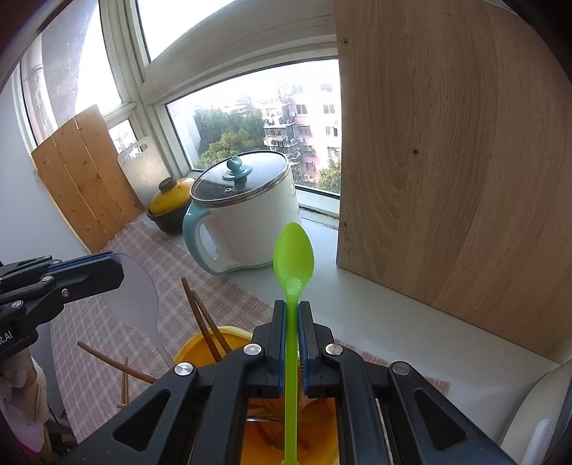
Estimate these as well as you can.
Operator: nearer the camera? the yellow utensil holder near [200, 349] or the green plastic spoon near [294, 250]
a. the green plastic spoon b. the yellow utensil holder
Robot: a
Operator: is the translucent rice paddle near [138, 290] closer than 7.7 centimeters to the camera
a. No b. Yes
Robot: a
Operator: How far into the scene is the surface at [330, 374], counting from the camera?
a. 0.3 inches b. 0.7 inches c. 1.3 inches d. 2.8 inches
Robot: d
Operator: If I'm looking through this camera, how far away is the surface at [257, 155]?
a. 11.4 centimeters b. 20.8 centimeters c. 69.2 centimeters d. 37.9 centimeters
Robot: d
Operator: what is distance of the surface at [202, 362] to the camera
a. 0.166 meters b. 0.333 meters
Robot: a
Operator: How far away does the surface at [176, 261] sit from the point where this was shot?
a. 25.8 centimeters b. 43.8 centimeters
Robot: b
